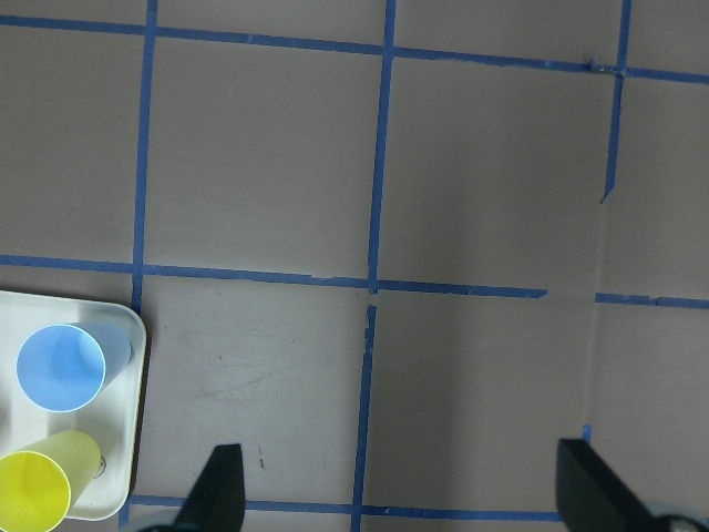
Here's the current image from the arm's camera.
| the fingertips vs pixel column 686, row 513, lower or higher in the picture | higher |
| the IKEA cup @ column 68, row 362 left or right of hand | left |
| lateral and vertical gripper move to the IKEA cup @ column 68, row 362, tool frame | left by 27.9 cm / down by 6.3 cm |
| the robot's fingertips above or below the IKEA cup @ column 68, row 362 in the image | below |
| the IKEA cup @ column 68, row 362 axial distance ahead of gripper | 30.7 cm |
